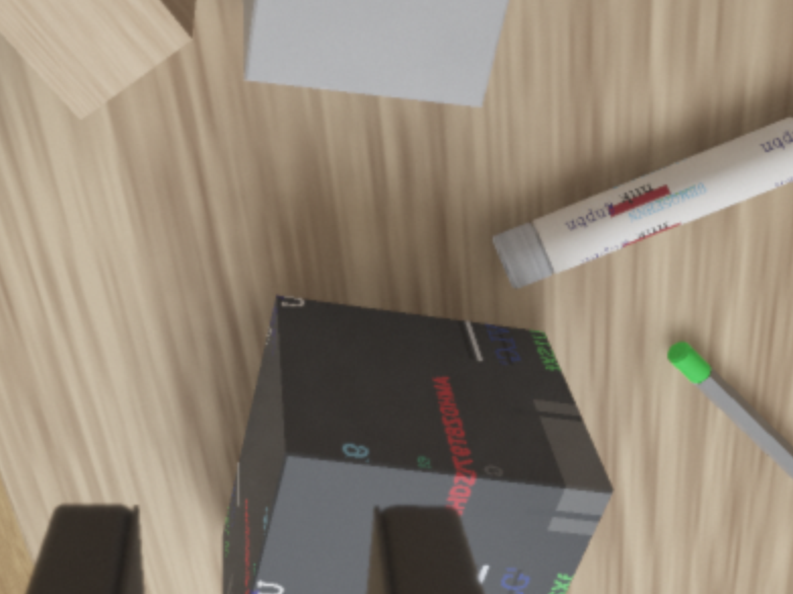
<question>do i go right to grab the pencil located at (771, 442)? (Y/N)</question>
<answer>Y</answer>
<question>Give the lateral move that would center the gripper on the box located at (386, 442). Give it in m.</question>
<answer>right 0.034m</answer>
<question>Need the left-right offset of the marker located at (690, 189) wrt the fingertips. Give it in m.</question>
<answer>right 0.126m</answer>
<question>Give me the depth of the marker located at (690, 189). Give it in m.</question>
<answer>around 0.302m</answer>
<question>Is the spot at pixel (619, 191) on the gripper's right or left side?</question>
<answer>right</answer>
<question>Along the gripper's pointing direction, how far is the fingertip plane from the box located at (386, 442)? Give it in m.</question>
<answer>around 0.125m</answer>
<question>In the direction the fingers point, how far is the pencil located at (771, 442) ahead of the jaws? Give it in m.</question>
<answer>around 0.186m</answer>
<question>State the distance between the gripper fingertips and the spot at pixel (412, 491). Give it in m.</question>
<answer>around 0.160m</answer>
